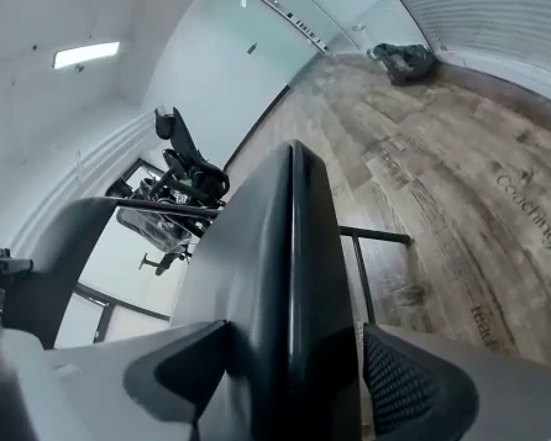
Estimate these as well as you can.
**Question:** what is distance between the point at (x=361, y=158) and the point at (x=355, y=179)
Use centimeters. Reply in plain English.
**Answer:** From the point at (x=361, y=158) to the point at (x=355, y=179) it is 11 cm.

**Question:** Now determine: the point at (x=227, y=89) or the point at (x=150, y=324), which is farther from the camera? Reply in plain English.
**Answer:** Checking the point at (x=227, y=89) against the point at (x=150, y=324), the farther from the camera turns out to be the point at (x=227, y=89).

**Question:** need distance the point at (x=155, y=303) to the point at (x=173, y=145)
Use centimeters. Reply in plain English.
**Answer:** The real-world distance between the point at (x=155, y=303) and the point at (x=173, y=145) is approximately 232 cm.

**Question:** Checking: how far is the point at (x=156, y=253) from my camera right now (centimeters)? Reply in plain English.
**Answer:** The camera sees the point at (x=156, y=253) at a depth of 283 cm.

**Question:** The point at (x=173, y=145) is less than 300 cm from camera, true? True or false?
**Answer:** True

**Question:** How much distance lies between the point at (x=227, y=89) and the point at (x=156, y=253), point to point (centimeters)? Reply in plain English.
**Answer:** The 3D distance between the point at (x=227, y=89) and the point at (x=156, y=253) comes to 335 cm.

